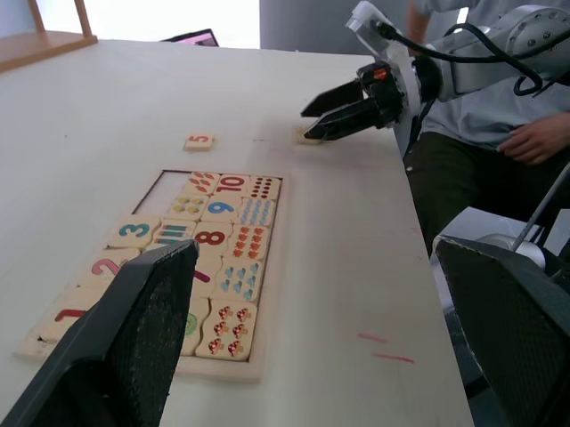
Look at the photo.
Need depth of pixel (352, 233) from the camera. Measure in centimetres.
27.0
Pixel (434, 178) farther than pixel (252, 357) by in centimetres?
69.8
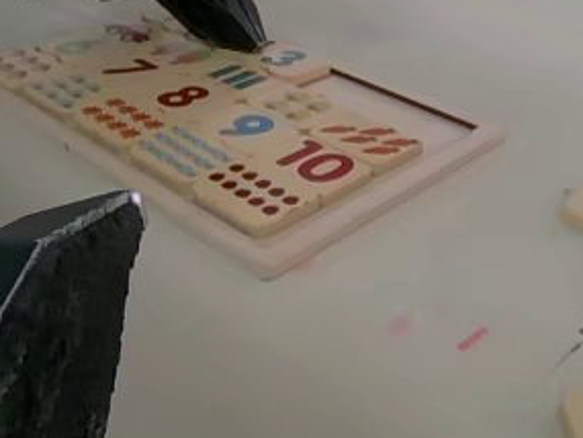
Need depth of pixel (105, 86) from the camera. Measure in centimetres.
32.5
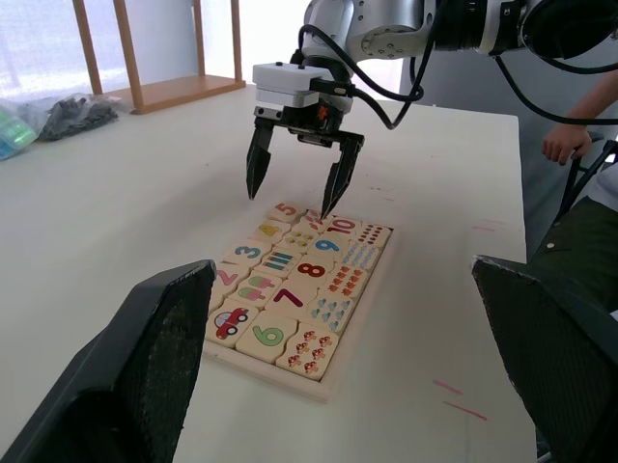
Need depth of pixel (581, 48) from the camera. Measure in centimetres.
29.9
